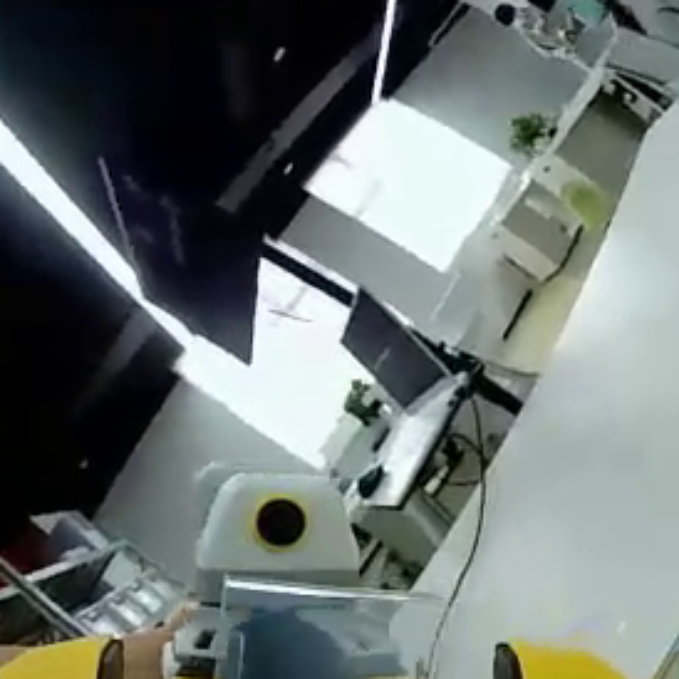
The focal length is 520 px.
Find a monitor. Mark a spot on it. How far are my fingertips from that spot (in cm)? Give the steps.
Where the fingertips would meet: at (335, 624), depth ≈ 12.8 cm
Monitor: at (380, 340), depth ≈ 102.2 cm
Forward = object depth - fingertip depth = 102.2 - 12.8 = 89.4 cm
Right of the fingertips ≈ 16.4 cm
Down from the fingertips ≈ -19.6 cm
Straight-line distance = √(forward² + right² + down²) = √(89.4² + 16.4² + (-19.6)²) = 93.0 cm
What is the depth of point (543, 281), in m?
4.329
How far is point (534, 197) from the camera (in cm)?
397.9
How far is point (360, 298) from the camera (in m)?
0.958
